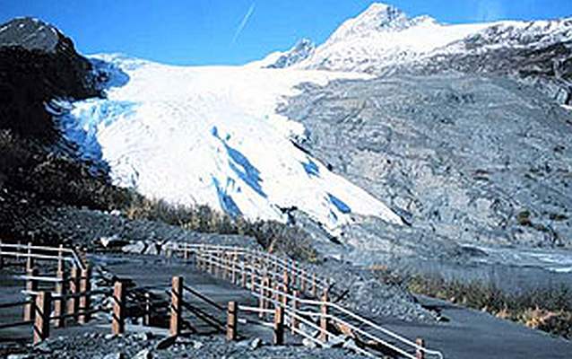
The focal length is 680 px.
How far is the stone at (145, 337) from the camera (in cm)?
1140.6
